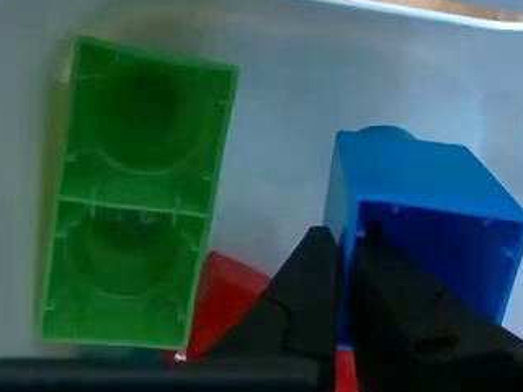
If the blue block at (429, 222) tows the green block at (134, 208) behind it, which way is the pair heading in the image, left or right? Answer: right
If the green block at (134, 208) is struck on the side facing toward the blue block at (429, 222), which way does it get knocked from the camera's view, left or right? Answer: left
